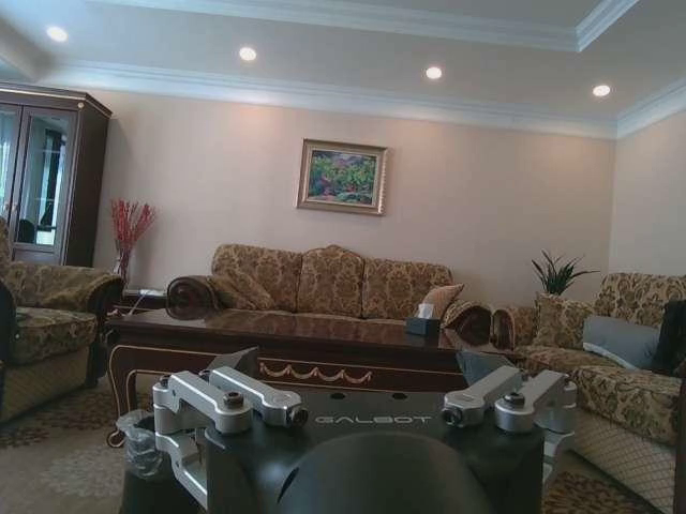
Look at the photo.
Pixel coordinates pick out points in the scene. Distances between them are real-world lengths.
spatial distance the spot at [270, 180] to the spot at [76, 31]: 193 centimeters.
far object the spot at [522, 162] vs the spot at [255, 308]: The spot at [522, 162].
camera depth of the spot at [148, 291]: 300 centimeters.
